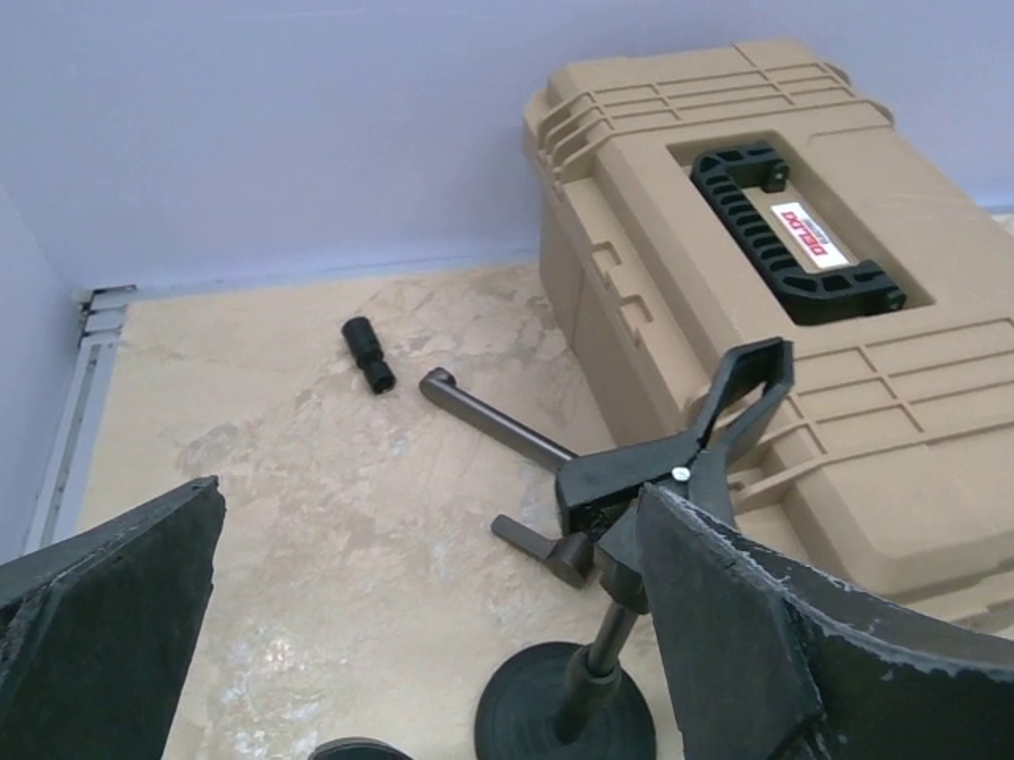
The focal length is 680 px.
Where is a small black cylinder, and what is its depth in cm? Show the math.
Location: (365, 347)
Opposite edges: (352, 320), (387, 390)
Apparent span = √((387 − 352)² + (390 − 320)²) = 78 px
Real span ≈ 7.2 cm
Distance = focal length × real span / apparent span = 680 × 7.2 / 78 = 62.8 cm
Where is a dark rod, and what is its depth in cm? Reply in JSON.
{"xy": [439, 388], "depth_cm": 56.3}
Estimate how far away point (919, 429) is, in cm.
29.6
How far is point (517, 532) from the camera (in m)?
0.489
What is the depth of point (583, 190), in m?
0.453
